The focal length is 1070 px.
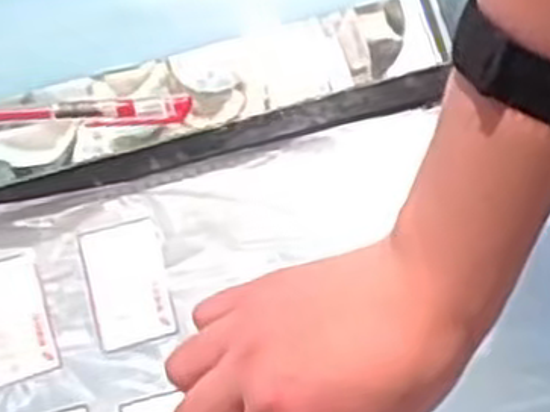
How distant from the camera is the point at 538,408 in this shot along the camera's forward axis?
46.6cm

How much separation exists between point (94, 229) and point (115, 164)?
1.30 inches

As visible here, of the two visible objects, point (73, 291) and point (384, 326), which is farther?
point (73, 291)

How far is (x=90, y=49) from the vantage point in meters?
0.545

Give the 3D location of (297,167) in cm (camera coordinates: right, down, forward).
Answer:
(1.1, -1.8, 52.4)

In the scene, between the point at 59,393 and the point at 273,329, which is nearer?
the point at 273,329

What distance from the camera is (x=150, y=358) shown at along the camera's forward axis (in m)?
0.502

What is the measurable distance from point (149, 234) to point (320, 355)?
139 mm

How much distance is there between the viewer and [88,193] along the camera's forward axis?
20.82 inches

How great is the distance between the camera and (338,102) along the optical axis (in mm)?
523

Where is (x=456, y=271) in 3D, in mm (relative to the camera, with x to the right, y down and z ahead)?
(68, 25, 399)

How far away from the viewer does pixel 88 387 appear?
1.661ft

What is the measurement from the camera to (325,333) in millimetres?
418

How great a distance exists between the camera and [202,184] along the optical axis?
1.732 ft

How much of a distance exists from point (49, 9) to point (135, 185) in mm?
101

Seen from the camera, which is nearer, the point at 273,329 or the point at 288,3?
the point at 273,329

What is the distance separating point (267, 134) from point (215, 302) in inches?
3.96

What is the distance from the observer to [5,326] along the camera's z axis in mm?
518

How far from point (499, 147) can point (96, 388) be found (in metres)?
0.233

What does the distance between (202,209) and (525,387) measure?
0.175 m

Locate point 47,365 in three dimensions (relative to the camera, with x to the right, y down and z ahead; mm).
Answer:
(-104, 74, 509)
